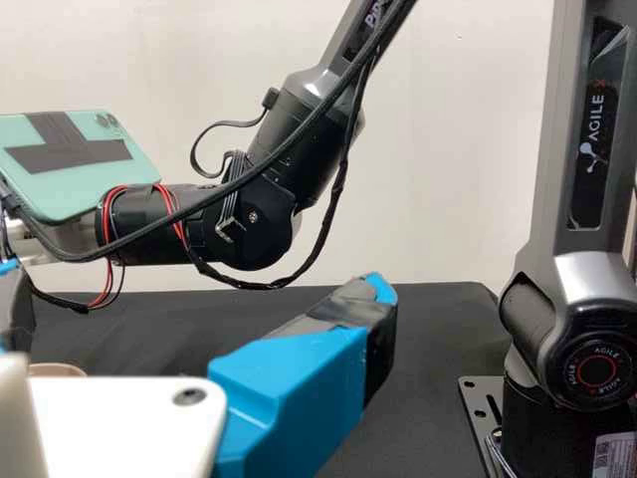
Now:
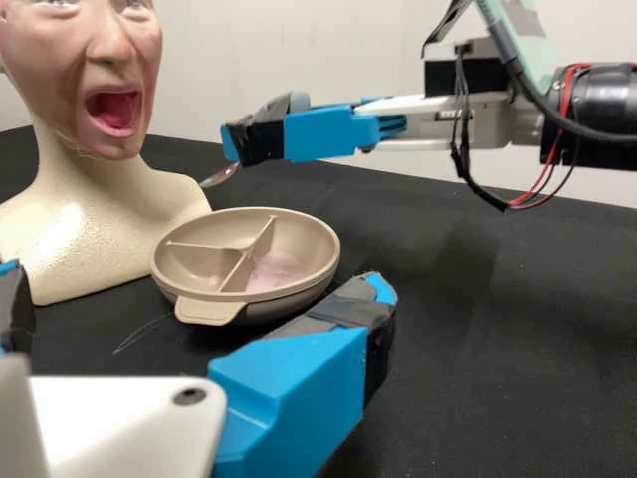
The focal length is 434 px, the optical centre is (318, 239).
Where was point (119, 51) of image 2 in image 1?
out of view
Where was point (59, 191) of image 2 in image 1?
out of view
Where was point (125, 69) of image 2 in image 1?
out of view
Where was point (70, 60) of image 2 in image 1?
out of view
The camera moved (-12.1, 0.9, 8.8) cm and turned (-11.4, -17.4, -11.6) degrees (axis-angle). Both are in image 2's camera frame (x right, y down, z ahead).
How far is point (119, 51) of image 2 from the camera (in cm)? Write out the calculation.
Match in image 1: out of view, so can't triangulate
Depth ≈ 26.5 cm
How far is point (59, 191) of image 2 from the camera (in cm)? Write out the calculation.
Match in image 1: out of view, so can't triangulate
Depth ≈ 35.7 cm
